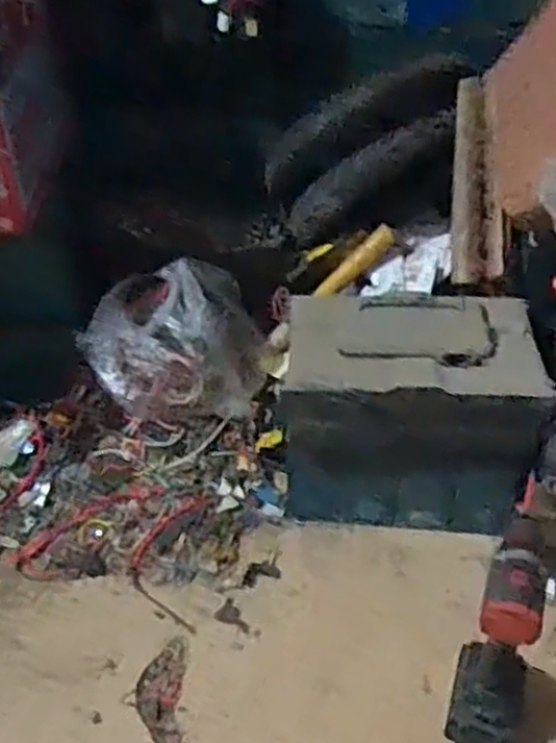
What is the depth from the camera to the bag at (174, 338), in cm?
121.0
